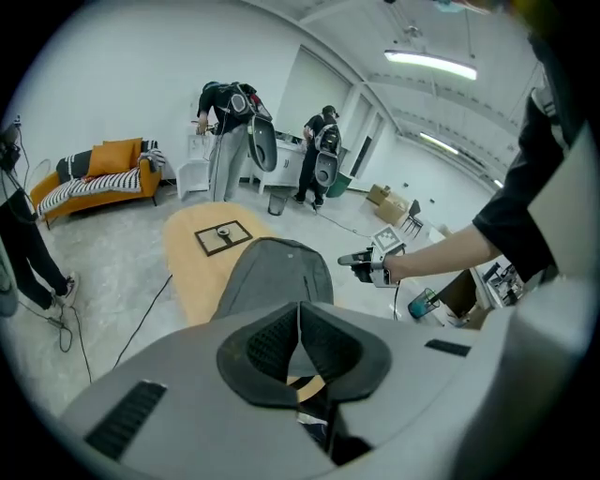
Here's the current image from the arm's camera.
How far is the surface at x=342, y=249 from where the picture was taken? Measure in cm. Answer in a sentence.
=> From the lens, the surface at x=342, y=249 is about 149.2 centimeters away.
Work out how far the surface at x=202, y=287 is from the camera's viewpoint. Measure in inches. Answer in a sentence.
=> The distance between the lens and the surface at x=202, y=287 is 14.4 inches.
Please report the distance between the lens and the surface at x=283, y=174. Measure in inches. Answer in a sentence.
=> Looking through the camera, the surface at x=283, y=174 is about 75.7 inches away.
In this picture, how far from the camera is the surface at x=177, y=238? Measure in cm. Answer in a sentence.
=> In this image, the depth of the surface at x=177, y=238 is roughly 45.3 centimeters.
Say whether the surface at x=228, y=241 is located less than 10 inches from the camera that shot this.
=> no
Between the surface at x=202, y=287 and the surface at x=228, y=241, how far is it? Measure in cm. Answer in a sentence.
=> The vector from the surface at x=228, y=241 to the surface at x=202, y=287 has a length of 21.3 centimeters.
